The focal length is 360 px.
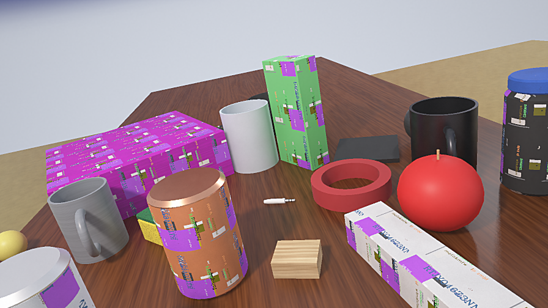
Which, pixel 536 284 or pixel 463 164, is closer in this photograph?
pixel 536 284

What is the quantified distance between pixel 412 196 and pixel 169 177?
240mm

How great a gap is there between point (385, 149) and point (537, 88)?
0.239m

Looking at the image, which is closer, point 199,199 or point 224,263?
point 199,199

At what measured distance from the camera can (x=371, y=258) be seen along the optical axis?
0.340 metres

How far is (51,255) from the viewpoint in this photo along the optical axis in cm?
21.4

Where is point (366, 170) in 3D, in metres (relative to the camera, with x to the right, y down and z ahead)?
(0.129, 0.023, 0.503)

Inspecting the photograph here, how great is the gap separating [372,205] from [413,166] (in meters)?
0.058

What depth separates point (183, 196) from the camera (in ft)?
1.018

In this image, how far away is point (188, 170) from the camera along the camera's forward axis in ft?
1.195

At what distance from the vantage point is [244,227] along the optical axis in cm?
45.3

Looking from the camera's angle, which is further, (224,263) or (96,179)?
(96,179)

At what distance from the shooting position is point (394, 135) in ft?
2.023

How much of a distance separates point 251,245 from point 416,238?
182 mm

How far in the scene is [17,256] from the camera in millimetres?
219

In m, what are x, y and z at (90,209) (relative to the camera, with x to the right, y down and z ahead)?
(-0.215, 0.065, 0.422)

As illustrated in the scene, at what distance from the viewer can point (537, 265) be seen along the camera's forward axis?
12.24 inches
